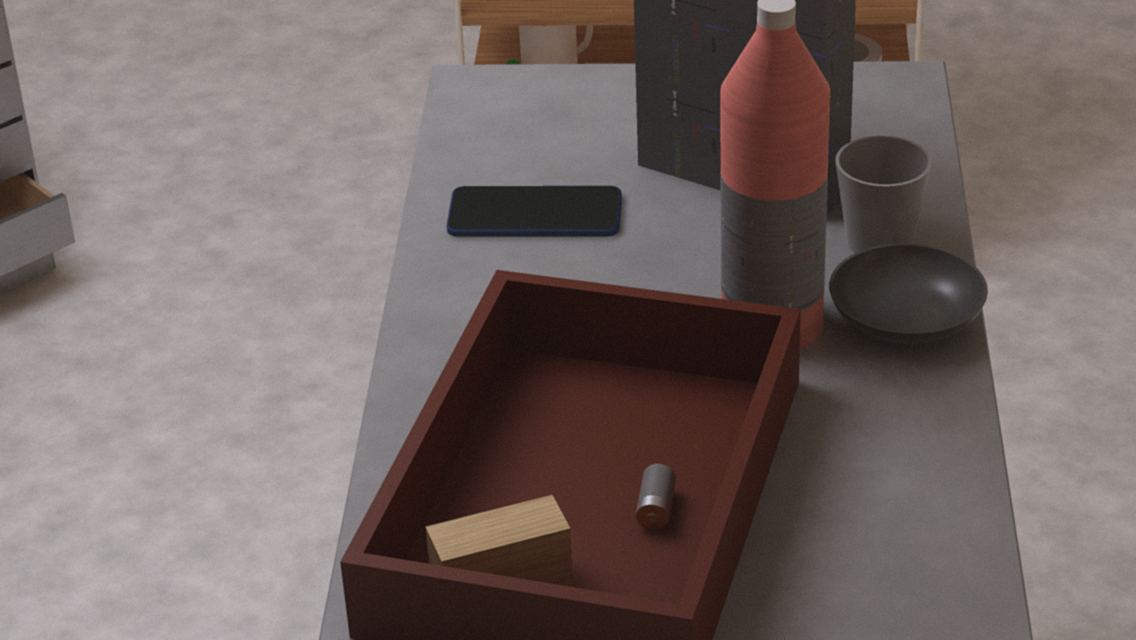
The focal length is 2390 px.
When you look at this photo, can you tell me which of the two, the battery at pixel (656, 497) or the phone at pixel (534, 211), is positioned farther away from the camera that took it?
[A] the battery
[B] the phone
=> B
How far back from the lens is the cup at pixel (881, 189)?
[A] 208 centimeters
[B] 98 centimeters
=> A
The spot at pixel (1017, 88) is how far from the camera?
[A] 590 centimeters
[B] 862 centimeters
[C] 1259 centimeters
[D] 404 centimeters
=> D
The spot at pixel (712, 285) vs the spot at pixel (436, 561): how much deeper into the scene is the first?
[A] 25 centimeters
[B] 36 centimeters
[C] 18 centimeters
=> B
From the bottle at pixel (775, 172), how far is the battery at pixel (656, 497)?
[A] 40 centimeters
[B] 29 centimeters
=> B
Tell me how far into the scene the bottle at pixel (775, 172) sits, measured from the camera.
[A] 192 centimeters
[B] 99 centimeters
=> A
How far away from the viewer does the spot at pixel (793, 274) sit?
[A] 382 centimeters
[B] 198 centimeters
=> B
